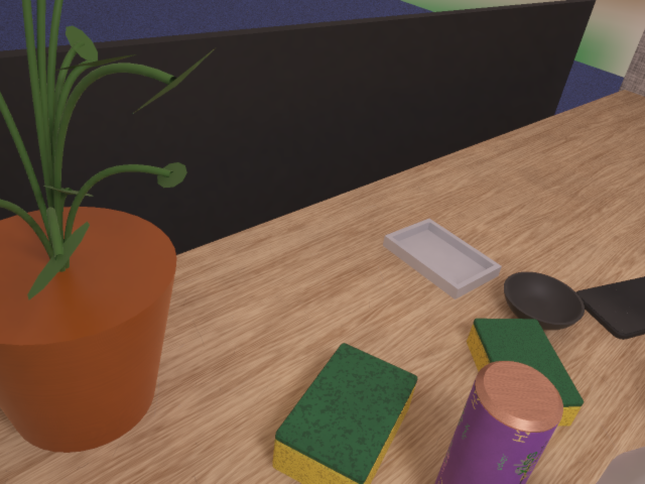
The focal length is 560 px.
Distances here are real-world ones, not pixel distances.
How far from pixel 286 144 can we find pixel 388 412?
54.4 centimetres

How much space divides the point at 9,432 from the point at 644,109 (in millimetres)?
1351

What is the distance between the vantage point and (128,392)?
39.6 centimetres

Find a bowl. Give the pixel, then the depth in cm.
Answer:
(543, 299), 60.8 cm

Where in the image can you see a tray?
(441, 257)

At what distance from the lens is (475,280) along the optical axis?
609 millimetres

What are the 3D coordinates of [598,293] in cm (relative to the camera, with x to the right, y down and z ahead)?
(31.8, 6.0, 62.4)

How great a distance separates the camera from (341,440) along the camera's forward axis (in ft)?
1.292

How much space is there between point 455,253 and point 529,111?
905 millimetres

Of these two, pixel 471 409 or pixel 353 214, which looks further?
pixel 353 214

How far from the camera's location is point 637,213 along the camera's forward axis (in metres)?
0.817

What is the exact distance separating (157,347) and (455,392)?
0.259 m

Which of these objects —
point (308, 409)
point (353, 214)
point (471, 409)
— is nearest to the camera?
point (471, 409)

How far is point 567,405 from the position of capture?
0.455 m

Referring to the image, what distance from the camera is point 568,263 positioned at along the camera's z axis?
683 millimetres

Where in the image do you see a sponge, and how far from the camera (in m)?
[344, 420], 0.407 m

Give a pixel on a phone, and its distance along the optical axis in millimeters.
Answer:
(643, 306), 614 millimeters

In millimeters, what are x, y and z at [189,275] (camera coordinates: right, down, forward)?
(-137, 35, 587)

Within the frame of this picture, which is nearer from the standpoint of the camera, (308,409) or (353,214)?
(308,409)

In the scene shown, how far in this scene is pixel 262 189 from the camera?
0.883 meters

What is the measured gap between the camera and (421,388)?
492 mm
